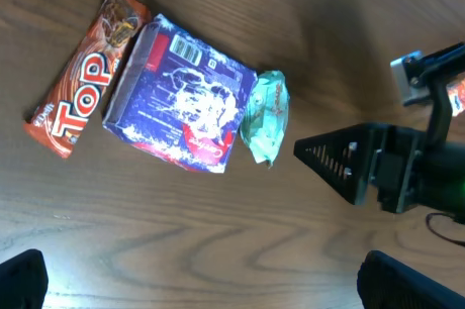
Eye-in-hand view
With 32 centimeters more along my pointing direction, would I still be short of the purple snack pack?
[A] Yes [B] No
[B] No

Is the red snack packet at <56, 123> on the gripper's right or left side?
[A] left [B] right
[A] left

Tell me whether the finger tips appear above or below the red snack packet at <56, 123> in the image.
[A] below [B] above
[A] below

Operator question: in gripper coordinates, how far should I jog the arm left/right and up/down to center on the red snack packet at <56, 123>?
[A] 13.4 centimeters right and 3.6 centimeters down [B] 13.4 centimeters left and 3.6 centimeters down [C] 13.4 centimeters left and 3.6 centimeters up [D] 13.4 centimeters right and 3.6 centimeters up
[B] 13.4 centimeters left and 3.6 centimeters down

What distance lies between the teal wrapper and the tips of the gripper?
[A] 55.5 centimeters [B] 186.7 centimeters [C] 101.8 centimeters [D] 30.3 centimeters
[D] 30.3 centimeters

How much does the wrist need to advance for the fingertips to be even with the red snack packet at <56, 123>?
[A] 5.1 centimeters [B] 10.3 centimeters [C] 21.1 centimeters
[C] 21.1 centimeters

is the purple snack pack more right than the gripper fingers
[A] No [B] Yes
[A] No

